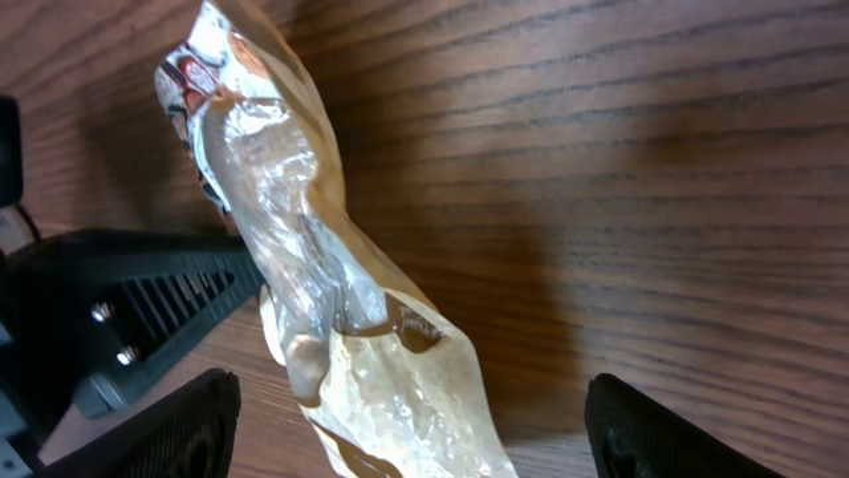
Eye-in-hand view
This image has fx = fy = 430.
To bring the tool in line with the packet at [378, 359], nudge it left.
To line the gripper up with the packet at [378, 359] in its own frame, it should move 1.3 centimeters to the left and 2.0 centimeters down.
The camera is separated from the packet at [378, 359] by 13.6 centimeters.
